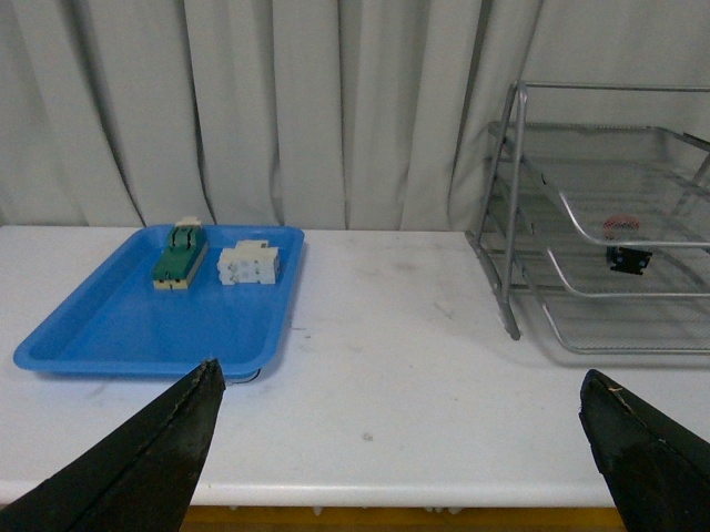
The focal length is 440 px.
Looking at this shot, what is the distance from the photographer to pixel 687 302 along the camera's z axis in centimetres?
58.8

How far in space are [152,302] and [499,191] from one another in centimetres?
51.0

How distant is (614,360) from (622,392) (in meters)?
0.471

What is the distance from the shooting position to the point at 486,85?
613 millimetres

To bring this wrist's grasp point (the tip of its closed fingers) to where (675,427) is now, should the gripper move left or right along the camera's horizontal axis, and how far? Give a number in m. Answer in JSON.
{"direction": "right", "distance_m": 0.049}

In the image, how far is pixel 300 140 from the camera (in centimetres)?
65.9

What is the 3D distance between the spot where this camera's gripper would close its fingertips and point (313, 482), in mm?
297

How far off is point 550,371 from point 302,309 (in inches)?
11.72

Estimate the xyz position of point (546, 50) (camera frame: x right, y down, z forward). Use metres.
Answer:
(0.258, -0.299, 0.590)

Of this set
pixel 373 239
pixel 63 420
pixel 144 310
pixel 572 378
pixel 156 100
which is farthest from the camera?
pixel 373 239

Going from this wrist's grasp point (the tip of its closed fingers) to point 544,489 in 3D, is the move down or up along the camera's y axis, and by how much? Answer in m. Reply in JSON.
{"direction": "down", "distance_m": 0.153}

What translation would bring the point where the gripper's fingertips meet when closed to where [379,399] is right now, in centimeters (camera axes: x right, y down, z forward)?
(1.6, 10.4, 33.4)

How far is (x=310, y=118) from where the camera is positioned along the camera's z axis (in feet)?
2.096

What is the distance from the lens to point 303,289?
23.84 inches

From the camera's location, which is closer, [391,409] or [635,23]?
[391,409]

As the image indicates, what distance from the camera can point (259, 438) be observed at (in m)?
0.393

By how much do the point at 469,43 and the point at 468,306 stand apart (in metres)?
0.347

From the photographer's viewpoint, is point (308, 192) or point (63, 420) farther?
point (308, 192)

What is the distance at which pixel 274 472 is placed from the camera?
363 mm

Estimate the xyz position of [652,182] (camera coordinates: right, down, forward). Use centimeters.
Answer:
(44.6, -13.5, 65.6)

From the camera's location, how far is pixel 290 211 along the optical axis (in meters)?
0.734

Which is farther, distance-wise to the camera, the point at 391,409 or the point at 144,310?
the point at 144,310

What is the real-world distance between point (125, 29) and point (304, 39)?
0.236 metres

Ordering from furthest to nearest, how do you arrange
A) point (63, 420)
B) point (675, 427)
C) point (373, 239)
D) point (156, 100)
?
1. point (373, 239)
2. point (156, 100)
3. point (63, 420)
4. point (675, 427)

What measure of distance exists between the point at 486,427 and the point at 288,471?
0.599ft

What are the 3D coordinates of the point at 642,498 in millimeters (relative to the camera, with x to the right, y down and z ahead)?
(53, 41, 81)

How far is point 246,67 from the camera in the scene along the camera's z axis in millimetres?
602
